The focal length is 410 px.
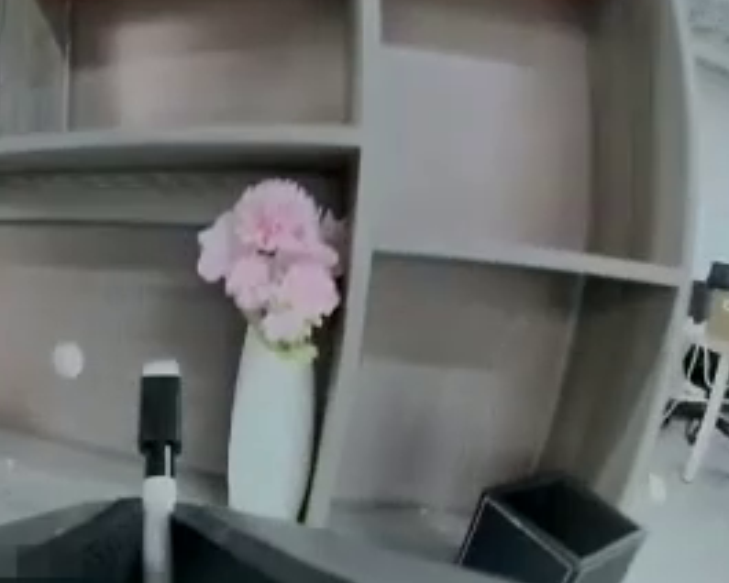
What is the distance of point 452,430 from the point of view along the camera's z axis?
1.477 ft

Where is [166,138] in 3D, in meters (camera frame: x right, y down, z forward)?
(-0.125, -0.107, 0.250)

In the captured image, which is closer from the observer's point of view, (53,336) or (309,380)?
(309,380)

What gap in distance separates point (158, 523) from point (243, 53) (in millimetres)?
414

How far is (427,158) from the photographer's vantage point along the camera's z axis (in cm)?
40.8

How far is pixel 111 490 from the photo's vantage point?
0.344 m

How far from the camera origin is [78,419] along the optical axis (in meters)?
0.398

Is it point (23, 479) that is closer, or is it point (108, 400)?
point (23, 479)

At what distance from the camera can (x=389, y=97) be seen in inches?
15.58

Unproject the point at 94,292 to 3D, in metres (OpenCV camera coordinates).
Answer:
(-0.285, 0.000, 0.383)

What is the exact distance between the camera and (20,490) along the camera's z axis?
0.290m

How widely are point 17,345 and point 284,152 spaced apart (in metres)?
0.398

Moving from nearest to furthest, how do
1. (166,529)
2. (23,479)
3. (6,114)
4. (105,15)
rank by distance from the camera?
(166,529), (6,114), (23,479), (105,15)

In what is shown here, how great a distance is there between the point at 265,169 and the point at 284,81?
105mm

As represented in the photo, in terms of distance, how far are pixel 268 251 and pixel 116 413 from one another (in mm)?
293

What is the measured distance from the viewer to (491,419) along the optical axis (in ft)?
1.491

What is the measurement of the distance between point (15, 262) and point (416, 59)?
1.605 feet

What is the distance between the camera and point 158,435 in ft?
0.333

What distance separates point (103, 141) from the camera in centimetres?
24.1

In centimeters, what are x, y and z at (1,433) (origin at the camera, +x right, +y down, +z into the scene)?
(-43.8, 18.8, 36.7)

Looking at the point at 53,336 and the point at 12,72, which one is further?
the point at 53,336

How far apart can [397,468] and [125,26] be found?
556mm

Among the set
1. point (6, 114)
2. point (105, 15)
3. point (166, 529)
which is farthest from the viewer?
point (105, 15)
